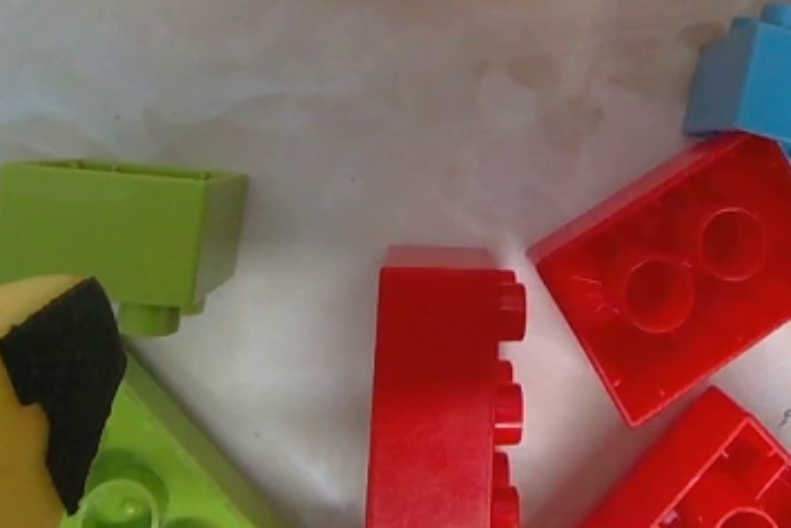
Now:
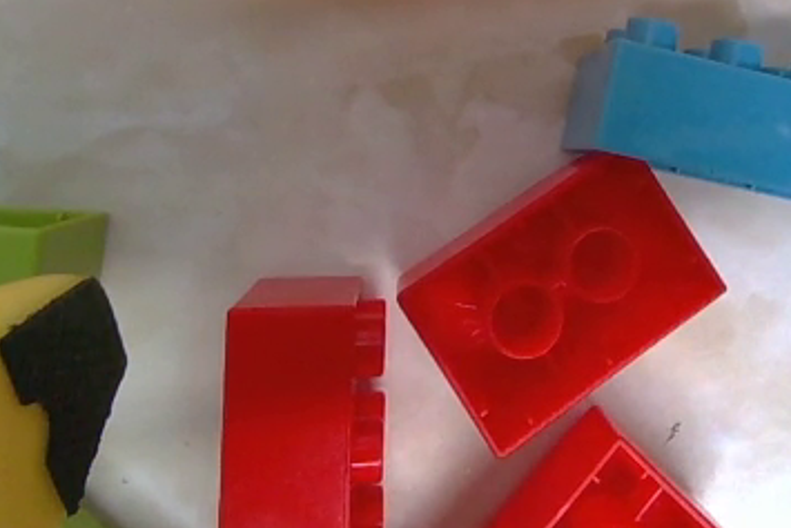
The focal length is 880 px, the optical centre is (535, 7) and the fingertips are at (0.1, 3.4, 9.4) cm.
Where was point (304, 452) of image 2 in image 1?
[451, 410]
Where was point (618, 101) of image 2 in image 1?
[758, 81]
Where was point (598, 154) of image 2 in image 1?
[732, 134]
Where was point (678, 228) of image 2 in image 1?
out of view
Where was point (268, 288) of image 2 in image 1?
[403, 253]
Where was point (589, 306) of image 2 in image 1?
[719, 284]
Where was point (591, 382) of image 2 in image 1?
[721, 358]
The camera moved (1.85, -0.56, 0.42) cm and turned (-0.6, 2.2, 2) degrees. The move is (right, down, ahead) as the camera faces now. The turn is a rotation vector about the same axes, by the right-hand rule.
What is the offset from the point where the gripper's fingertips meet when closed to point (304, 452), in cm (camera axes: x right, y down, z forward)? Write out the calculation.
In image 1: (451, 410)
Lens distortion: small
With the camera's turn undone = (451, 410) rotated by (0.6, -2.2, -2) degrees = (431, 404)
Parallax in x = 431 - 304 = 127 px
Pixels from centre = 431 - 535 = -104 px
Depth = (focal length * move right - pixels from centre * move ahead) / parallax = (880 * 1.85 - (-104) * 0.42) / 127 = (1628 - (-43.68)) / 127 = 1671.68 / 127 = 13.2 cm
Right of the camera = (x - centre x) * depth / focal length = (304 - 535) * 13.2 / 880 = -3.5 cm
Down from the camera = (y - centre y) * depth / focal length = (452 - 7) * 13.2 / 880 = 6.7 cm
From the fingertips = (right, down, depth) - fingertips = (-3.5, 6.7, 13.2) - (0.1, 3.4, 9.4) = (-3.6, 3.3, 3.8) cm
Between the fingers? no
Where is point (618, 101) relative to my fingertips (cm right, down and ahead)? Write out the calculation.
In image 1: (758, 81)
Lens distortion: small
With the camera's turn undone = (758, 81) rotated by (0.6, -2.2, -2) degrees = (724, 64)
Parallax in x = 724 - 618 = 106 px
Pixels from centre = 724 - 535 = 189 px
Depth = (focal length * move right - pixels from centre * move ahead) / parallax = (880 * 1.85 - 189 * 0.42) / 106 = (1628 - 79.38) / 106 = 1548.62 / 106 = 14.6 cm
Right of the camera = (x - centre x) * depth / focal length = (618 - 535) * 14.6 / 880 = 1.4 cm
Down from the camera = (y - centre y) * depth / focal length = (101 - 7) * 14.6 / 880 = 1.6 cm
From the fingertips = (right, down, depth) - fingertips = (1.4, 1.6, 14.6) - (0.1, 3.4, 9.4) = (1.3, -1.8, 5.2) cm
Between the fingers? no
